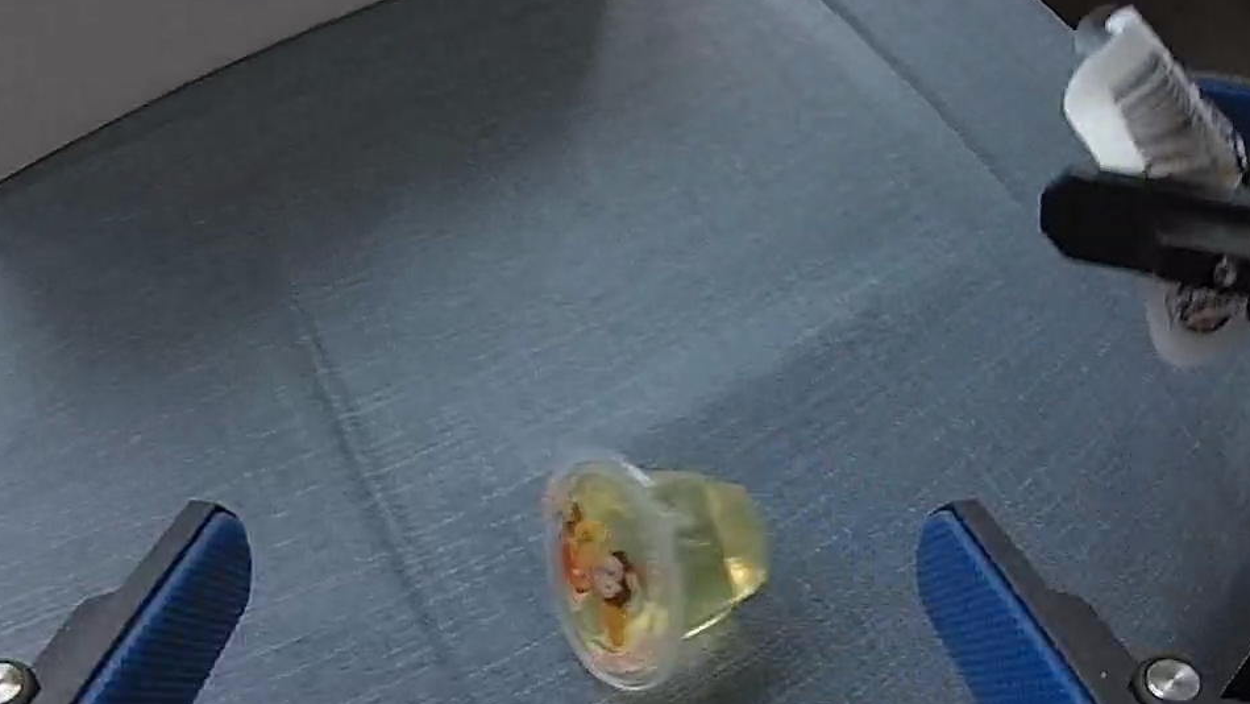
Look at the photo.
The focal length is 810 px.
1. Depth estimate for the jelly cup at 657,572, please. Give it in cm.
13.3 centimeters
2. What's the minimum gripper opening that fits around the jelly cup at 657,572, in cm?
4.2 centimeters
